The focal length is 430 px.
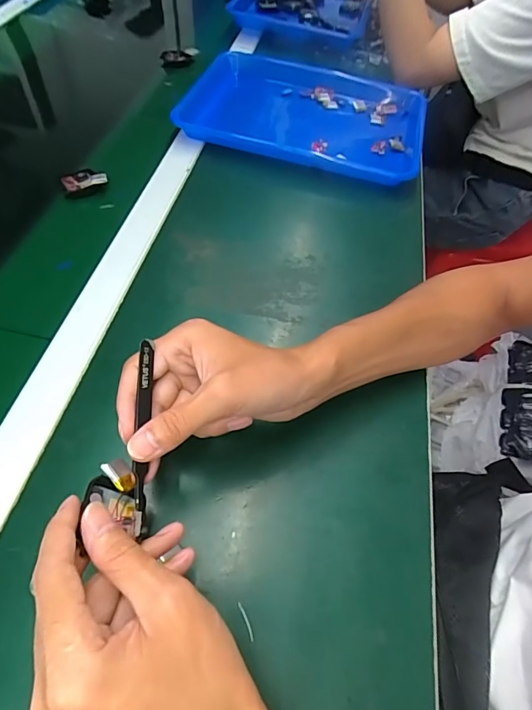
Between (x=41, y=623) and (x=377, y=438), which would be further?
(x=377, y=438)

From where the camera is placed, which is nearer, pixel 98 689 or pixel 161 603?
pixel 98 689

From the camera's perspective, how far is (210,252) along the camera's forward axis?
1.519 ft

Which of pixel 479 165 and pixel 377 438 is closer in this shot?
pixel 377 438

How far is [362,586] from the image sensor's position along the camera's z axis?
0.293 metres

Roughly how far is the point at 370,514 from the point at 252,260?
278 mm

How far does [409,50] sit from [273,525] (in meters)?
0.904

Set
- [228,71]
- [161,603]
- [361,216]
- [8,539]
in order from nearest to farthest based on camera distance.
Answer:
1. [161,603]
2. [8,539]
3. [361,216]
4. [228,71]

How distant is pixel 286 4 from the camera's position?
0.823 meters

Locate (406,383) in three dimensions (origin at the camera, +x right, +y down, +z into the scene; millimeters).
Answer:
(122, 25, 374)

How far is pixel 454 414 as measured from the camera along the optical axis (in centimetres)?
91.9

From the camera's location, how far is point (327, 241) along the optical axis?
50.0cm

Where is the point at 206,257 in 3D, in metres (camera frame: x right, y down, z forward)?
(-0.064, -0.104, 0.459)

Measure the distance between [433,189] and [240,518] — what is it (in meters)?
0.819

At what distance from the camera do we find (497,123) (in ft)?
2.580

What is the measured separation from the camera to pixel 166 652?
7.40 inches

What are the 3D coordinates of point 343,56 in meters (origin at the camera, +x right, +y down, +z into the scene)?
(0.137, -0.530, 0.761)

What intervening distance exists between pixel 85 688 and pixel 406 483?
24.9cm

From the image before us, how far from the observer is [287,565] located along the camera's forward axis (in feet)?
0.974

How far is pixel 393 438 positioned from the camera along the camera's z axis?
0.354m

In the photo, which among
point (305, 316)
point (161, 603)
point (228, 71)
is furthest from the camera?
point (228, 71)

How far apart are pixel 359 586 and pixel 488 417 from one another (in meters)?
0.605

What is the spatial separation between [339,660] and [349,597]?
0.119 feet
